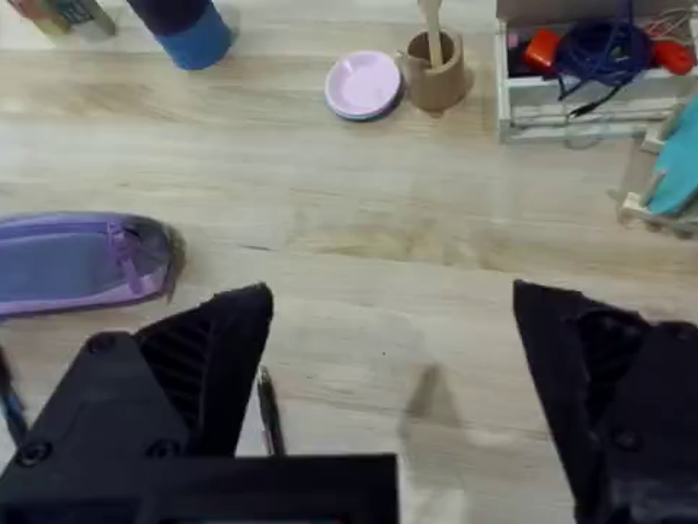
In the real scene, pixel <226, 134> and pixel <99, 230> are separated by 180mm, point to point.
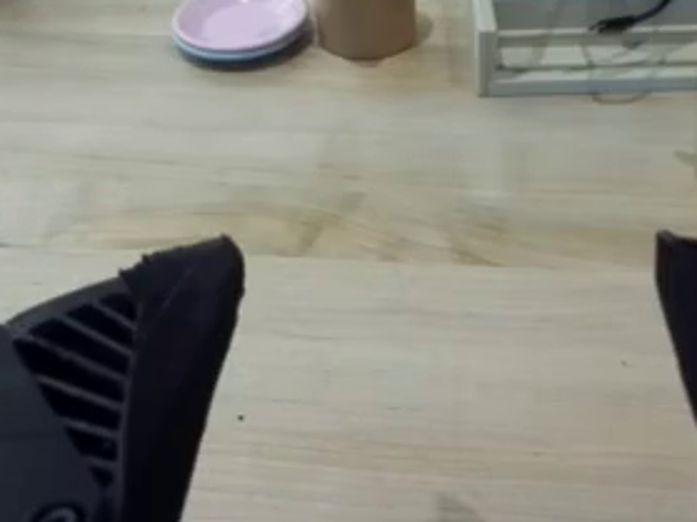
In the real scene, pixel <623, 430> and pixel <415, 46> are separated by 281mm, point to point.
